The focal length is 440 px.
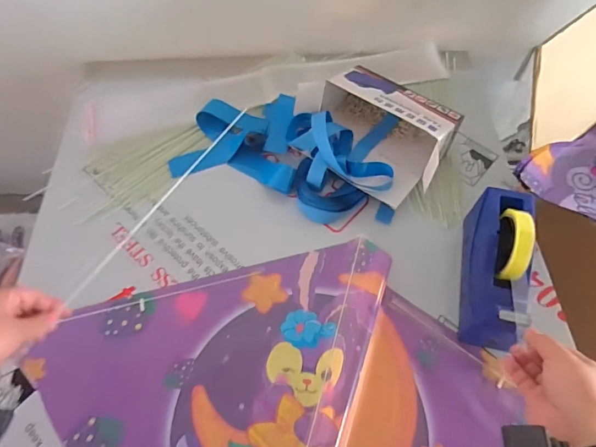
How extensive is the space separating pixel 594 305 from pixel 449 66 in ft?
1.676

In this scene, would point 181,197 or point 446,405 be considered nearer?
point 446,405

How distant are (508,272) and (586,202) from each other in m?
0.220

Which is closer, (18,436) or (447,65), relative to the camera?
(18,436)

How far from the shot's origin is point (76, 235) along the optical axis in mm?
652

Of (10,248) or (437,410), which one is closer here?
(437,410)

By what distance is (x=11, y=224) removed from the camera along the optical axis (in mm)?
1082

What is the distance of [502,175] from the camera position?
0.738 m

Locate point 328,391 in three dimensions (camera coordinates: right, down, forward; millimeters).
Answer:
(38, 210, 548)

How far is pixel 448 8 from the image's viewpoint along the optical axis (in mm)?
840

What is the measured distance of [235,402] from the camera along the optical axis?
55.6 centimetres

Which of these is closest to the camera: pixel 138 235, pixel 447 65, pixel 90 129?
pixel 138 235

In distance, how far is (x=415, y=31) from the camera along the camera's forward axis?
0.853m

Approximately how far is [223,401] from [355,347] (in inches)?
7.10

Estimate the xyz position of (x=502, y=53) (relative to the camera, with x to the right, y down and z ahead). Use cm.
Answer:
(41.1, -34.1, 88.2)

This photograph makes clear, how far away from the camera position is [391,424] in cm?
54.3

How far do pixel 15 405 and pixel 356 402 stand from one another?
43.2cm

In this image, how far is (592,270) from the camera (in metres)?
0.628

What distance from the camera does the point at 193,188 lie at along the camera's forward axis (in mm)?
722

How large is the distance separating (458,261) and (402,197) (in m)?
0.129

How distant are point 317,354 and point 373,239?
200 millimetres

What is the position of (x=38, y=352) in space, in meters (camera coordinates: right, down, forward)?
(-0.345, 0.172, 0.583)

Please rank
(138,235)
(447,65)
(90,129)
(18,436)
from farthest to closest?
1. (447,65)
2. (90,129)
3. (138,235)
4. (18,436)
